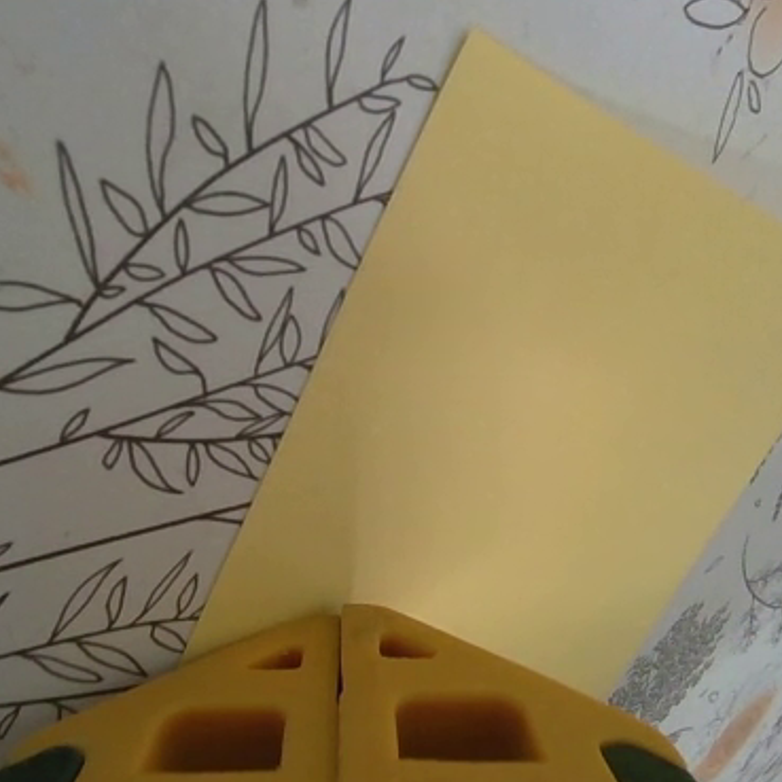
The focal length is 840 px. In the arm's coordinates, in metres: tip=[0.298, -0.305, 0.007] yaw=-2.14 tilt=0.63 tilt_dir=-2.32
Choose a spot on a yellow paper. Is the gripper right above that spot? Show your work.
Yellow paper: pixel (577, 340)
Spot straight below the gripper: (332, 645)
Gap right in the picture ≈ 0.034 m
Gap up in the picture ≈ 0.028 m
Picture right, in the arm's axes = (cos(yaw), sin(yaw)) = (cos(-2.14), sin(-2.14)) = (-0.539, -0.842)
Picture up, in the arm's axes = (-sin(yaw), cos(yaw)) = (0.842, -0.539)
Move = gap right · picture right + gap up · picture up = 0.034 · (-0.539, -0.842) + 0.028 · (0.842, -0.539) = (0.005, -0.044) m
Target = tip + move = (0.298, -0.305) + (0.005, -0.044) = (0.303, -0.349) m
Length of the move = √(0.005² + (-0.044)²) = 0.044 m
Lined up (within 0.02 m)? 0.044 ≥ 0.02, so no
